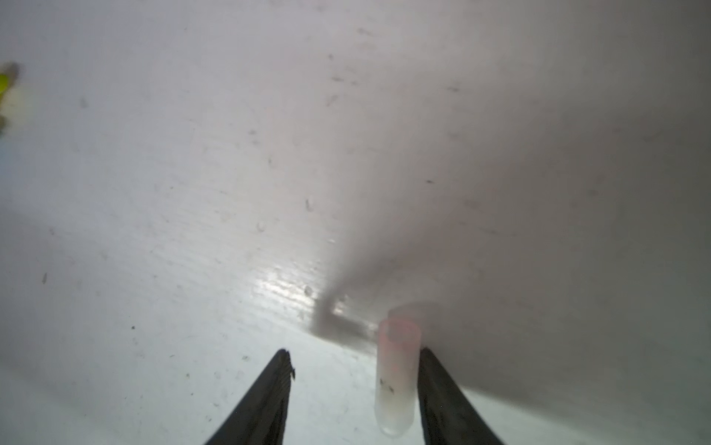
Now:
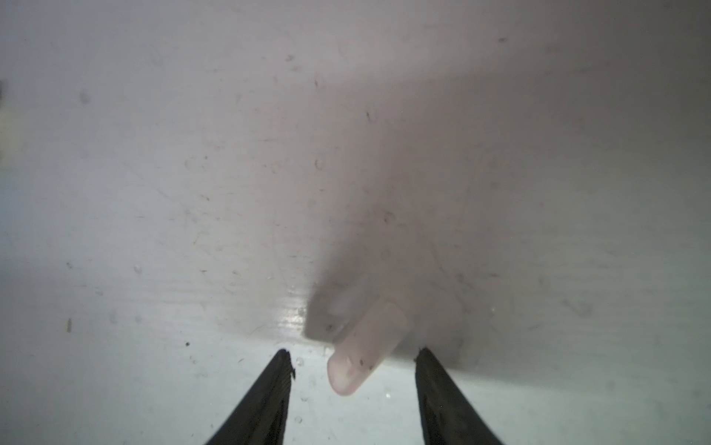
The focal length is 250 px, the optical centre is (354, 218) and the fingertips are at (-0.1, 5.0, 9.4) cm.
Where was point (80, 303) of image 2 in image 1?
[55, 265]
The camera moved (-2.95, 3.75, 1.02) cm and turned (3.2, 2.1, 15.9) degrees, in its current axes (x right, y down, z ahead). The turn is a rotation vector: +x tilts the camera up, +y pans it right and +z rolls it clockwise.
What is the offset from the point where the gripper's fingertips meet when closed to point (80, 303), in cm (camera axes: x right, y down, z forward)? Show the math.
In image 1: (55, 265)
Lens distortion: small
Without the rotation = (55, 265) rotated by (-3.2, -2.1, -15.9) degrees = (53, 369)
Disparity in y = 369 - 303 = 66 px
Pixels from centre = 369 - 218 = 151 px
Depth = (focal length × move down - pixels from centre × move ahead) / disparity = (250 × 3.75 - 151 × 1.02) / 66 = (937.5 - 154.02) / 66 = 783.48 / 66 = 11.9 cm
Right of the camera ≈ -13.1 cm
Down from the camera ≈ 3.8 cm
From the fingertips = (right, down, depth) - fingertips = (-13.1, 3.8, 11.9) - (-0.1, 5.0, 9.4) = (-13.0, -1.2, 2.5) cm
If I closed now, would that point be between the fingertips? no
